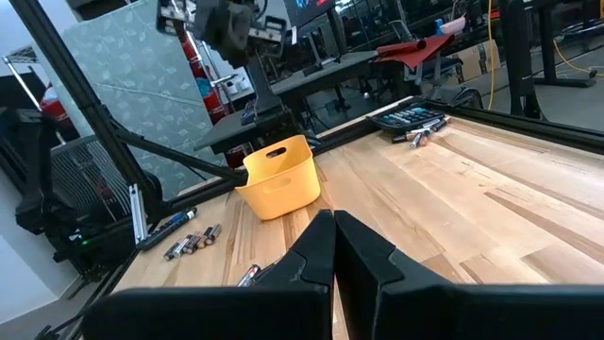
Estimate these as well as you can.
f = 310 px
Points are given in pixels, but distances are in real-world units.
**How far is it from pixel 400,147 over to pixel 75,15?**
~3.73 m

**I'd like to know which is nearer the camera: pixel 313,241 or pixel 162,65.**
Pixel 313,241

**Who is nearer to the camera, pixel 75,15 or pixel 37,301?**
Pixel 37,301

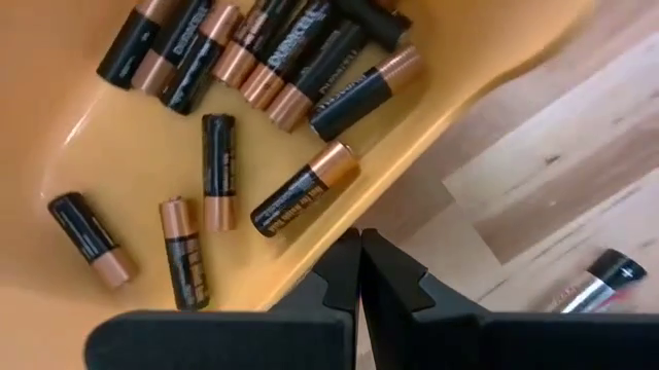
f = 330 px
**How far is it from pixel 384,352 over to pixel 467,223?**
~0.08 m

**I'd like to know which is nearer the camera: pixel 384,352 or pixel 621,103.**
Pixel 384,352

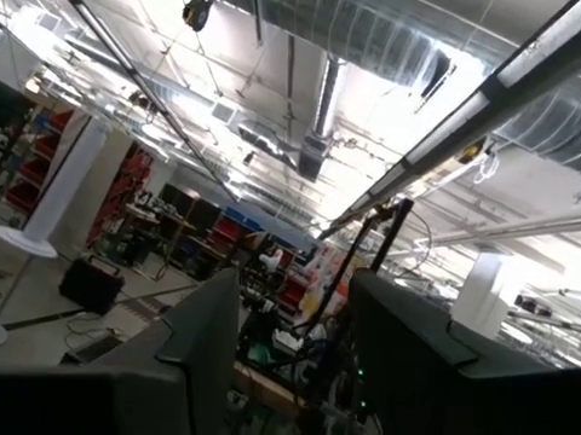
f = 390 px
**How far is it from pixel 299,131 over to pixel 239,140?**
~1.04 m

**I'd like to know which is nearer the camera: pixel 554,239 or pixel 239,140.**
Pixel 554,239

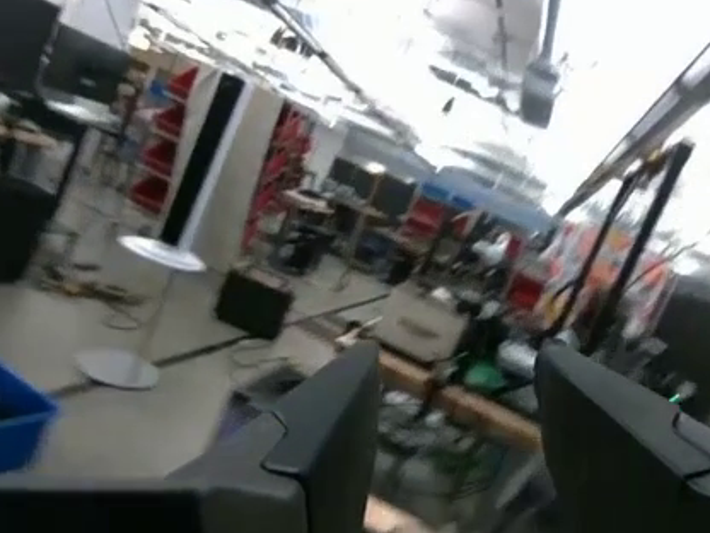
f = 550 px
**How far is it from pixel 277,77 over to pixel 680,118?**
~4.04 m

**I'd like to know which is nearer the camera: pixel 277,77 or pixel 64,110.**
Pixel 64,110

